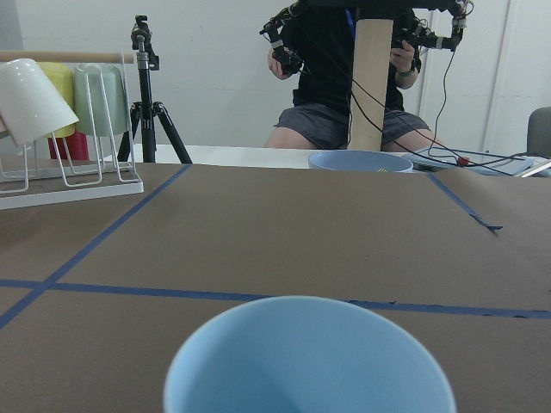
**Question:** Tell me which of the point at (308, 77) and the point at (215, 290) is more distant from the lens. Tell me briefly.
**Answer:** Looks like the point at (308, 77).

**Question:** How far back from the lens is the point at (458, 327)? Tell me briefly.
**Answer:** Close to 271 millimeters.

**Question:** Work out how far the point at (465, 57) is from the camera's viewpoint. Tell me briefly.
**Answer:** About 2355 millimeters.

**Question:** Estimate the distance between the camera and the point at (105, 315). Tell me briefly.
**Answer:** Around 277 millimeters.

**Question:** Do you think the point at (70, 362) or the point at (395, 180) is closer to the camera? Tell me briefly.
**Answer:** the point at (70, 362)

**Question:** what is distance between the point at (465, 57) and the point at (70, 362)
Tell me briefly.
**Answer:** ~2646 millimeters

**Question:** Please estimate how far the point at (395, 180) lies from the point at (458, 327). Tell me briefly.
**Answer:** Around 371 millimeters.

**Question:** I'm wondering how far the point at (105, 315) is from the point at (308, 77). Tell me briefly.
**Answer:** My estimate is 1443 millimeters.

